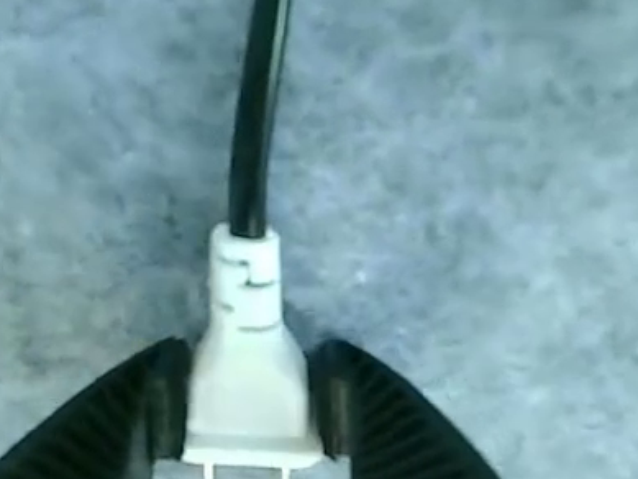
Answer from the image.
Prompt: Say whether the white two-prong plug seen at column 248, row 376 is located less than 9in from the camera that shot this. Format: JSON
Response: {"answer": true}

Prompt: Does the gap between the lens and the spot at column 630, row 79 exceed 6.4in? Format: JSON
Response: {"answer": false}

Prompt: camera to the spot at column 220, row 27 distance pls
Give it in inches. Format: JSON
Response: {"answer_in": 3.9}

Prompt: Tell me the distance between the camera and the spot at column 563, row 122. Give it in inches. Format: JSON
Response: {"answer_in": 4.2}

